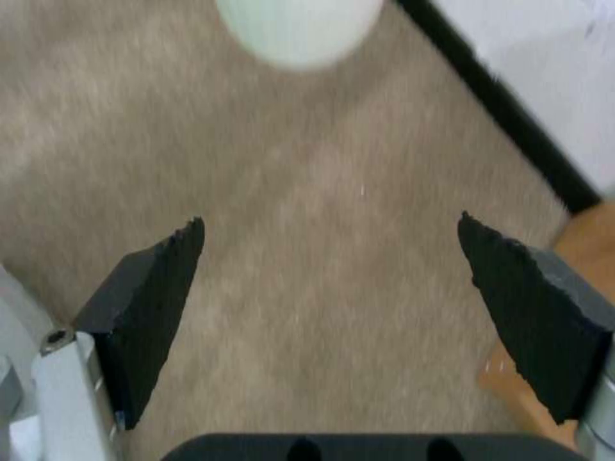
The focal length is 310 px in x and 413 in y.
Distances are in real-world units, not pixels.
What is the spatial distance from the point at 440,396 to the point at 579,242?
29.6cm

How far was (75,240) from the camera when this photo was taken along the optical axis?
48.5cm

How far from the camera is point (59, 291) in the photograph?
18.25 inches

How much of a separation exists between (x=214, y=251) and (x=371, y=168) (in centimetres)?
29.8

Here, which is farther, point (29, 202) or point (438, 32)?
point (438, 32)

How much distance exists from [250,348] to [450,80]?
55.7cm

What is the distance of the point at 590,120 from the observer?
1.627 feet

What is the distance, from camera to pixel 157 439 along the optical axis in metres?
0.430

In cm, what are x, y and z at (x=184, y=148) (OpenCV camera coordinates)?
(-21.4, -10.8, 54.5)

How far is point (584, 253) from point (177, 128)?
2.223 ft

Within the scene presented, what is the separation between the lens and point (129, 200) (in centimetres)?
51.1

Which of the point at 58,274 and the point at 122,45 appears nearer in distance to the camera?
the point at 58,274

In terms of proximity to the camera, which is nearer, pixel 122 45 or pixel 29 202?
pixel 29 202

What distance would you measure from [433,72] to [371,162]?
0.219 meters

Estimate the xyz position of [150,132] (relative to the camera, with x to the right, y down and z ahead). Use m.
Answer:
(-0.274, -0.129, 0.545)

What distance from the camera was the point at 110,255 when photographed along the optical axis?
1.590 ft

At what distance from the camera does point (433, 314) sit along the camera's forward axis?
20.33 inches

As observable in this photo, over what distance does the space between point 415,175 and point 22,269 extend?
0.648 meters

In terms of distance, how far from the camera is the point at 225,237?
0.514 metres

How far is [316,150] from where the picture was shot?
1.877 feet

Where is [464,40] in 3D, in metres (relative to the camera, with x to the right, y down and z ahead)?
(0.301, -0.274, 0.596)
